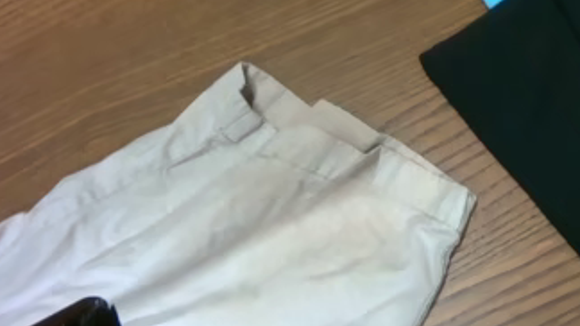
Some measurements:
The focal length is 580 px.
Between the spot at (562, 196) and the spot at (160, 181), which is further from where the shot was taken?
The spot at (160, 181), I'd say.
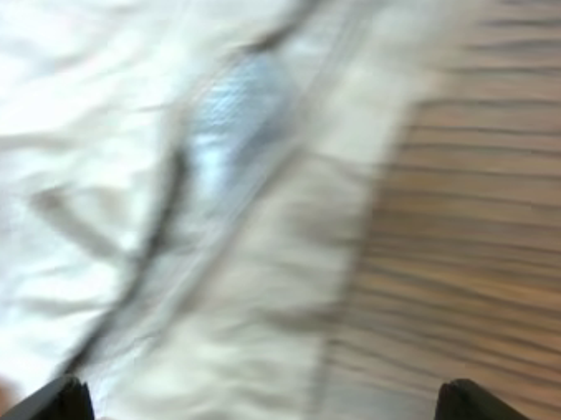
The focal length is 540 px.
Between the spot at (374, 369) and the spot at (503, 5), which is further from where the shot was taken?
The spot at (374, 369), I'd say.
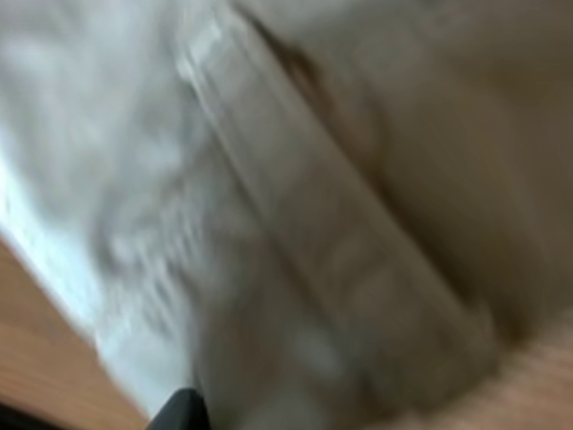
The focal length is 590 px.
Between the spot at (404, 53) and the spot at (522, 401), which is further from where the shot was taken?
The spot at (522, 401), I'd say.
